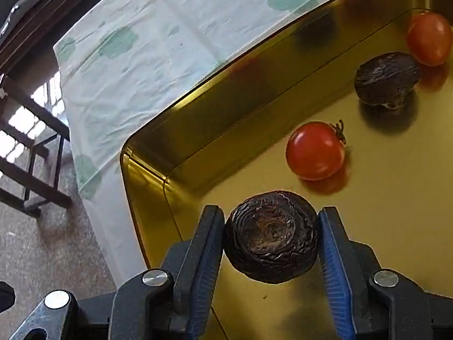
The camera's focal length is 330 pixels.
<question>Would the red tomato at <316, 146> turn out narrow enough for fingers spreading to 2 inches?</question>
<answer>Yes</answer>
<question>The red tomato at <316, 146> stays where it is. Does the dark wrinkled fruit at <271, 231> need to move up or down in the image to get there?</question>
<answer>Up</answer>
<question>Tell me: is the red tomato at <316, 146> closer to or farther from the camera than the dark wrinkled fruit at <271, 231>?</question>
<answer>Farther</answer>
